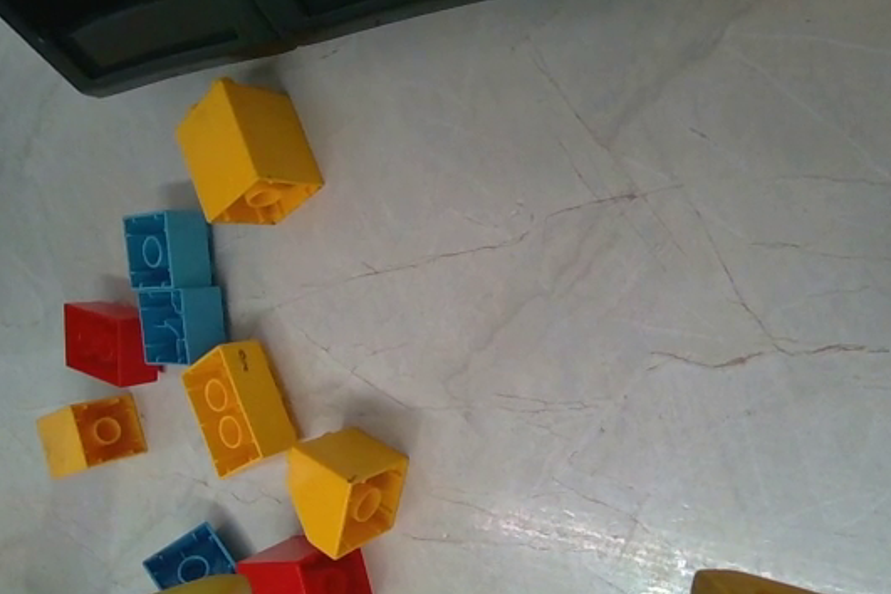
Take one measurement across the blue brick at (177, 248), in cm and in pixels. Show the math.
Physical span ≈ 3.8 cm
Edges: (125, 252), (211, 247)
Span in pixels = √((211 − 125)² + (252 − 247)²) = 86 px
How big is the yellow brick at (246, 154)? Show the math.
Physical span ≈ 5.5 cm
Edges: (218, 79), (273, 222)
Span in pixels = √((273 − 218)² + (222 − 79)²) = 153 px
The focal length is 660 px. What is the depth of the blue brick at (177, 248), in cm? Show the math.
Depth = focal length × physical span ÷ span in pixels = 660 × 3.8 ÷ 86 = 29.2 cm
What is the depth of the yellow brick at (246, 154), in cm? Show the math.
Depth = focal length × physical span ÷ span in pixels = 660 × 5.5 ÷ 153 = 23.7 cm
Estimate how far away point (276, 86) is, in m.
0.25
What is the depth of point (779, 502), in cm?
17.5
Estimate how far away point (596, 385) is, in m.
0.20
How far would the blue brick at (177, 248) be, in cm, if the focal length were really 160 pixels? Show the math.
Depth = focal length × physical span ÷ span in pixels = 160 × 3.8 ÷ 86 = 7.1 cm
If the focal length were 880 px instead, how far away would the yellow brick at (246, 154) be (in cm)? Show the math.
Depth = focal length × physical span ÷ span in pixels = 880 × 5.5 ÷ 153 = 31.6 cm
